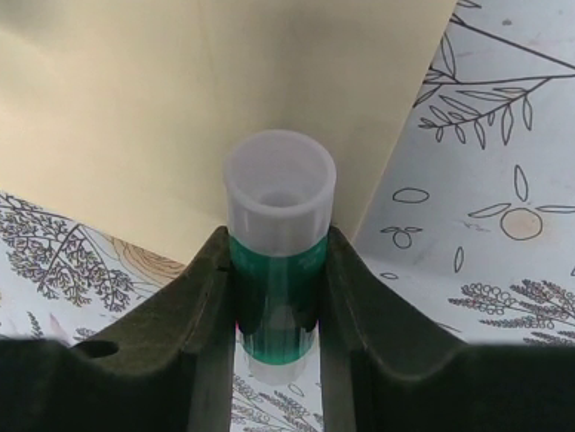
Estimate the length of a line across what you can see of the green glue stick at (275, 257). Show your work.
Real size ≈ 1.8 cm
Edges: (231, 257), (325, 257)
Size in pixels = 325 - 231 = 94 px
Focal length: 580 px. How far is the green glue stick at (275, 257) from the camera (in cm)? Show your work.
Distance = focal length · real size / size in pixels = 580 · 1.8 / 94 = 11.1 cm
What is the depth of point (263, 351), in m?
0.129
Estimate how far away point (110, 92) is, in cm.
14.4
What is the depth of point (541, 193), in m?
0.127
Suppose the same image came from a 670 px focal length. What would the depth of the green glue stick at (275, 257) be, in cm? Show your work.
Distance = focal length · real size / size in pixels = 670 · 1.8 / 94 = 12.8 cm
